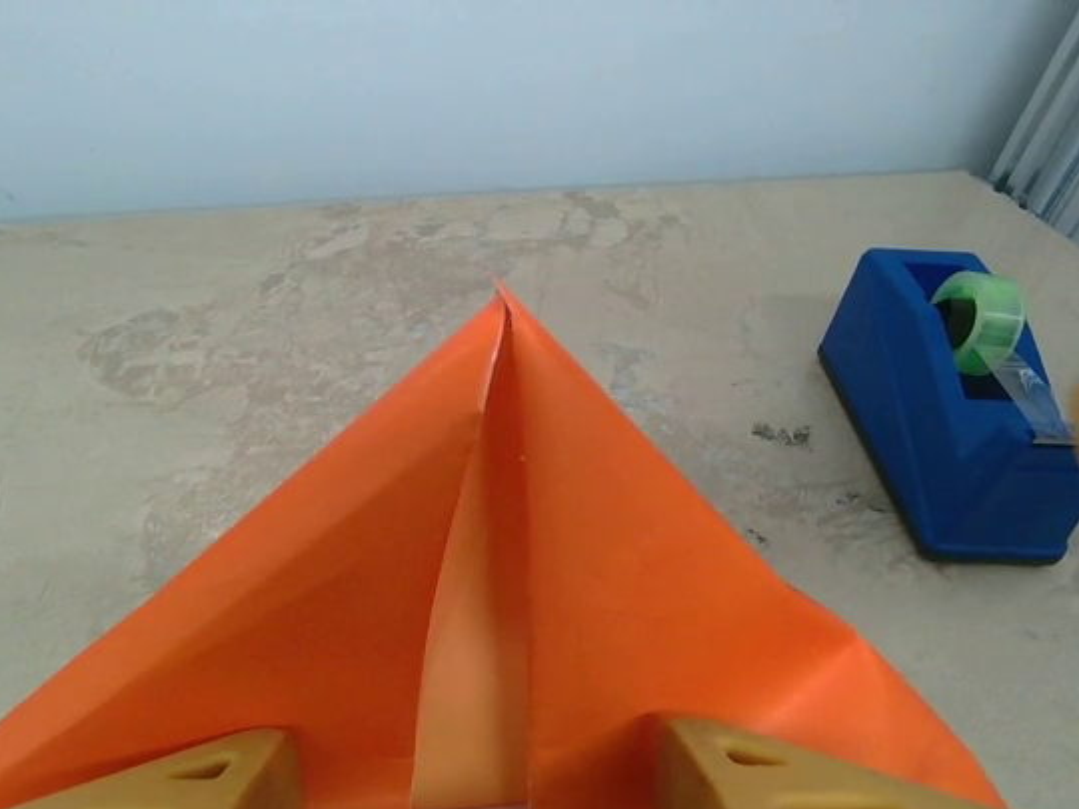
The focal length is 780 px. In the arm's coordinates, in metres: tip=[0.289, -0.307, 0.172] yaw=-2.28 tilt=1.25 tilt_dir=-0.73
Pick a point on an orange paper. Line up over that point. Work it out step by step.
Orange paper: pixel (634, 580)
Where the gripper would land: (467, 781)
Error right in the image: about 0.016 m
Error up in the image: about 0.012 m
Image right, in the arm's axes = (cos(yaw), sin(yaw)) = (cos(-2.28), sin(-2.28)) = (-0.651, -0.759)
Image up, in the arm's axes = (-sin(yaw), cos(yaw)) = (0.759, -0.651)
Move = error right * image right + error up * image up = 0.016 * (-0.651, -0.759) + 0.012 * (0.759, -0.651) = (-0.001, -0.020) m
Target = tip + move = (0.289, -0.307) + (-0.001, -0.020) = (0.288, -0.327) m
Distance to move = sqrt((-0.001)^2 + (-0.020)^2) = 0.02002 m
Lined up before moving (within 0.02 m)? 0.02002 >= 0.02, so no
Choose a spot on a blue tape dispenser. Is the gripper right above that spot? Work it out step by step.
Blue tape dispenser: pixel (958, 410)
Where the gripper would land: (467, 781)
Error right in the image: about 0.212 m
Error up in the image: about 0.209 m
Image right, in the arm's axes = (cos(yaw), sin(yaw)) = (cos(-2.28), sin(-2.28)) = (-0.651, -0.759)
Image up, in the arm's axes = (-sin(yaw), cos(yaw)) = (0.759, -0.651)
Move = error right * image right + error up * image up = 0.212 * (-0.651, -0.759) + 0.209 * (0.759, -0.651) = (0.021, -0.297) m
Target = tip + move = (0.289, -0.307) + (0.021, -0.297) = (0.310, -0.604) m
Distance to move = sqrt(0.021^2 + (-0.297)^2) = 0.298 m
Lined up (within 0.02 m)? 0.298 >= 0.02, so no
